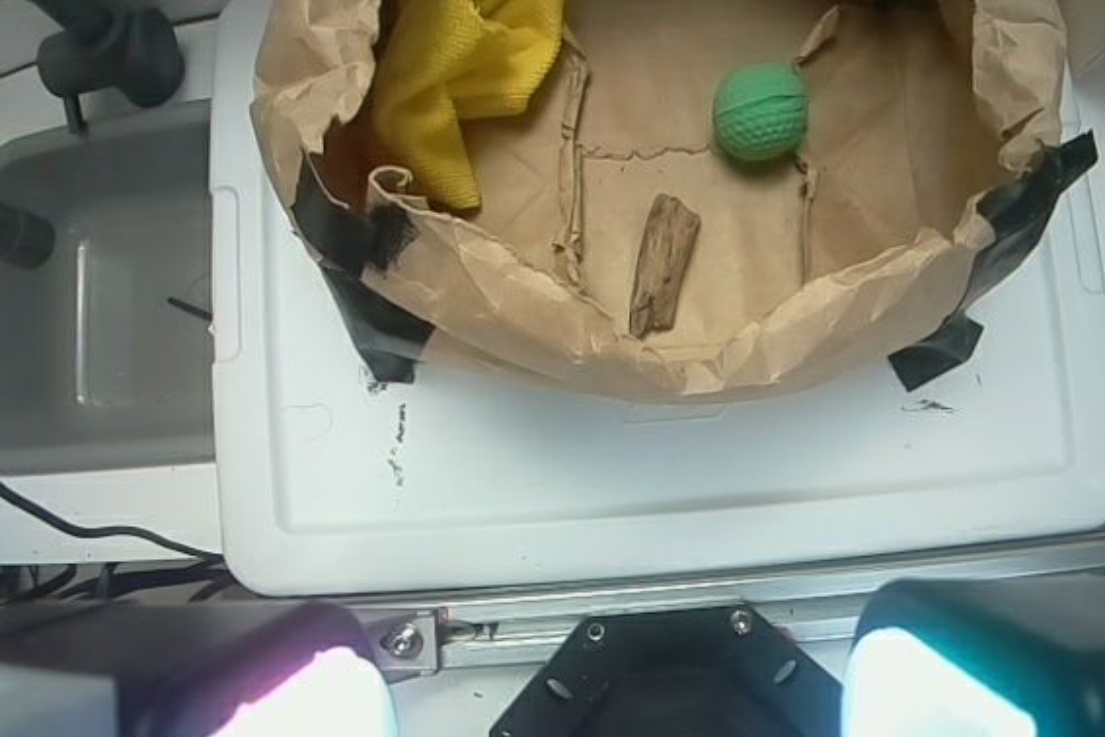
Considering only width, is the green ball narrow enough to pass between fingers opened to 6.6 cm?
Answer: Yes
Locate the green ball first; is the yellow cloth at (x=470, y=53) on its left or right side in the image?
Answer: Left
